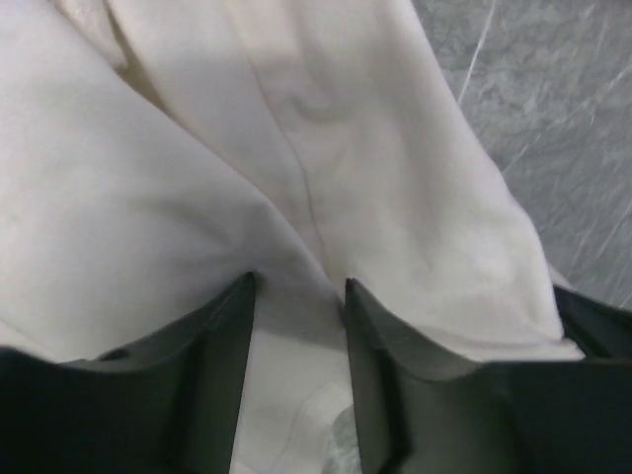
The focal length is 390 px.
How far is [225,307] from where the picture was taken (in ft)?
0.36

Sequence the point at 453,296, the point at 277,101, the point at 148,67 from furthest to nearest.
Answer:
the point at 453,296 > the point at 277,101 > the point at 148,67

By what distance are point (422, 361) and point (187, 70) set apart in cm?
11.0

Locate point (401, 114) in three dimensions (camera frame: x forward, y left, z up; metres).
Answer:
(0.140, -0.031, 0.046)

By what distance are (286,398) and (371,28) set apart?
0.16m

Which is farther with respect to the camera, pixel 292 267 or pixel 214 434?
pixel 292 267

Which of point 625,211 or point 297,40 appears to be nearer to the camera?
point 297,40

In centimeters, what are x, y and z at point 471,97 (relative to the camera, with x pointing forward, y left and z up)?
(24.1, -9.8, 8.9)

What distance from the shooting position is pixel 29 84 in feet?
0.35

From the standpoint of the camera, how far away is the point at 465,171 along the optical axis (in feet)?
0.46

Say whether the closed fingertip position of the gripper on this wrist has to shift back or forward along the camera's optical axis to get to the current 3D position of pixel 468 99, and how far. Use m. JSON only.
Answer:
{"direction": "forward", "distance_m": 0.091}

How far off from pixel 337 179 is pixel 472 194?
5.1 centimetres

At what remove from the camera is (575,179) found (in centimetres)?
32.9

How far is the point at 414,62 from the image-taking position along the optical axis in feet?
0.42

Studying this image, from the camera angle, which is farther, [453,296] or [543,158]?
[543,158]

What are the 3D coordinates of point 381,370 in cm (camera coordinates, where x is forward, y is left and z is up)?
(6.4, -1.1, -2.2)

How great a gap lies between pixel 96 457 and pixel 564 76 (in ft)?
1.13

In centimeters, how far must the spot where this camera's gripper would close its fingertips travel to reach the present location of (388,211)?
4.7

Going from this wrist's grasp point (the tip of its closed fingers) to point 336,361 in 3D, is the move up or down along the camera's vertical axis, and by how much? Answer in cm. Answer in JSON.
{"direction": "down", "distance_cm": 4.0}

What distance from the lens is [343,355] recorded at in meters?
0.18

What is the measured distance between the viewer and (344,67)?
13.6cm

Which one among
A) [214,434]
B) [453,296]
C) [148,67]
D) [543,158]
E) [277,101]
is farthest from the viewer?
[543,158]

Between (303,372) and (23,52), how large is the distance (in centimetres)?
15.5

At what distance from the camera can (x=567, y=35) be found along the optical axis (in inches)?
10.52

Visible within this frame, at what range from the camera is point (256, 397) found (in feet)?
0.56

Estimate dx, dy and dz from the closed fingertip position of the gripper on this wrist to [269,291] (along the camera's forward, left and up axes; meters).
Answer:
(0.002, 0.012, -0.003)

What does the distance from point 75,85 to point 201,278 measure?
0.07 metres
